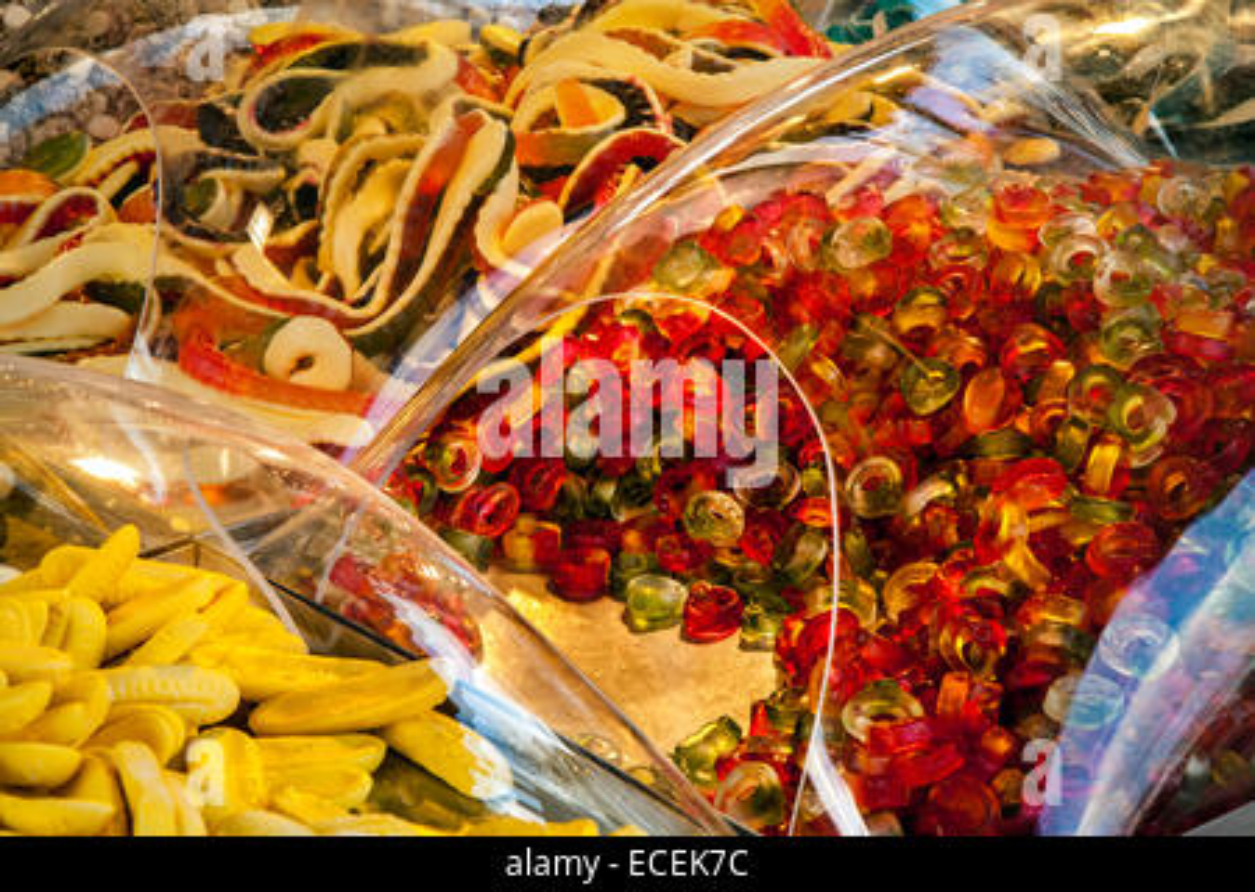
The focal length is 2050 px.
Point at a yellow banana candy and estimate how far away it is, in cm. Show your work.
Location: (352, 703)
Endpoints: (249, 723), (444, 687)
Span in pixels = √((444 − 249)² + (723 − 687)²) = 198 px
Actual span ≈ 6.5 cm
Depth = focal length × actual span / span in pixels = 2050 × 6.5 / 198 = 67.3 cm
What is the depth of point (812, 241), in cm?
93.0
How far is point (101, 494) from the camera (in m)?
0.75
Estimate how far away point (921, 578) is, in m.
0.84
